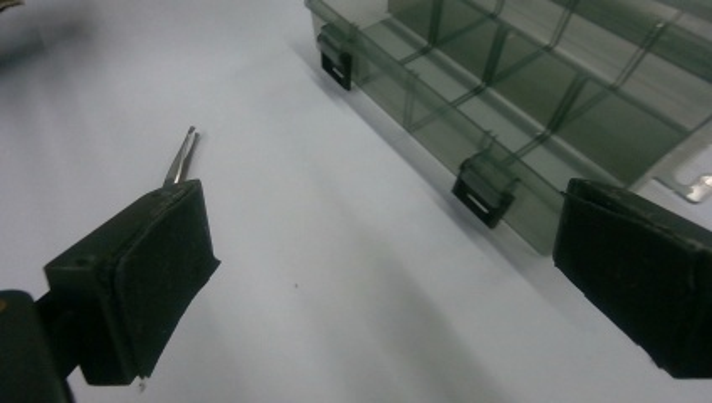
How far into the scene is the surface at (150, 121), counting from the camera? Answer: 219 mm
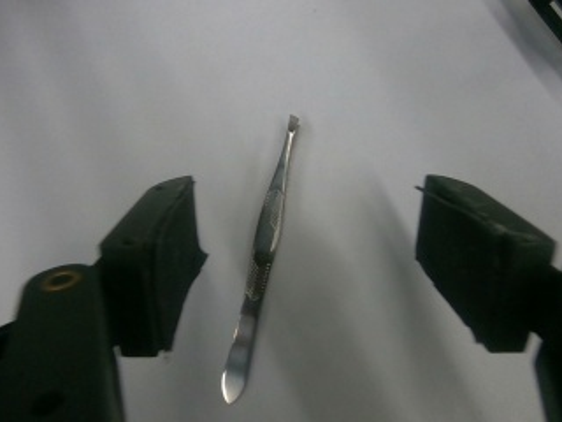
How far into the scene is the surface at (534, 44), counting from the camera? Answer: 125 mm
